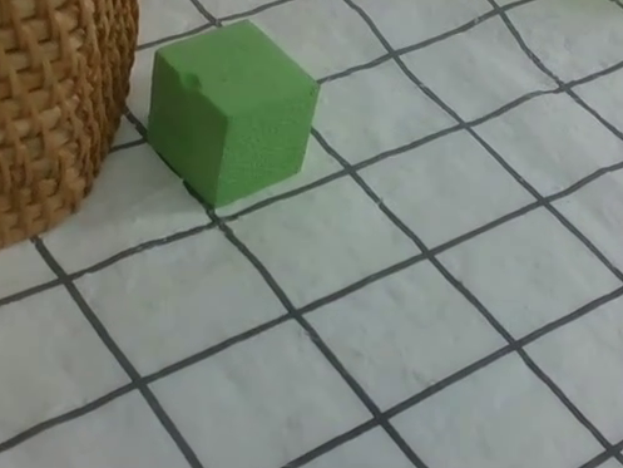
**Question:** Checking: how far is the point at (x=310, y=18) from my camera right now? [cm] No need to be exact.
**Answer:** ~42 cm

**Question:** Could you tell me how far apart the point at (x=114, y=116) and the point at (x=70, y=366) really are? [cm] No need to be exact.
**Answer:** ~8 cm

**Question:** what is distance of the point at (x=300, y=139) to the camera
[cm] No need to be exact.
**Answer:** ~35 cm

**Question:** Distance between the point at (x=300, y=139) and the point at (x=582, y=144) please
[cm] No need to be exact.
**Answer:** ~11 cm

